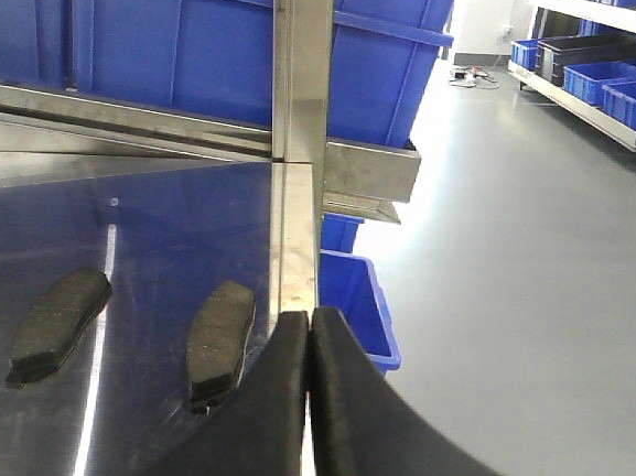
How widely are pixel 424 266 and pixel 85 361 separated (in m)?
1.764

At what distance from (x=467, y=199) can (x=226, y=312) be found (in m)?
2.299

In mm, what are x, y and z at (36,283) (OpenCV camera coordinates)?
(-205, 33, 398)

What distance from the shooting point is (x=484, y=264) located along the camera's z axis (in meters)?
2.046

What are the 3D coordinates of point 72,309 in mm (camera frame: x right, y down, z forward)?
(-161, 46, 358)

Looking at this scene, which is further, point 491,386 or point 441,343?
point 441,343

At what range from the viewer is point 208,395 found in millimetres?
311

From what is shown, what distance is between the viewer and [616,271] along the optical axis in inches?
80.88

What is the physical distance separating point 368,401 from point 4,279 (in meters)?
0.396

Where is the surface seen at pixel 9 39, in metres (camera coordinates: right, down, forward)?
(-0.396, -0.256, 0.687)

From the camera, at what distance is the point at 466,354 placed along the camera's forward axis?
161.8 centimetres

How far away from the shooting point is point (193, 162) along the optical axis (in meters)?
0.637

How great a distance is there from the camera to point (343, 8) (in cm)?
64.6

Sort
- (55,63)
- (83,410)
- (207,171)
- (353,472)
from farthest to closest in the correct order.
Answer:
(55,63), (207,171), (83,410), (353,472)

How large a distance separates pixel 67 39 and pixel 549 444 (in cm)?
133.1

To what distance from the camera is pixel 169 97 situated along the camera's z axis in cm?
69.4

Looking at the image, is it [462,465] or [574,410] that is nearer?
[462,465]

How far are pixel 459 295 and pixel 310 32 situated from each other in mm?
1442

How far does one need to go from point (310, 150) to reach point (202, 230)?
7.97 inches

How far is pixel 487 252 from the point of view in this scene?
2126 mm

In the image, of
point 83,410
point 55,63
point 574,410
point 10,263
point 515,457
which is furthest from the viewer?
point 574,410

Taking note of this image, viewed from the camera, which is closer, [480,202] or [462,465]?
[462,465]

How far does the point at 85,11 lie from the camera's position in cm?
64.1
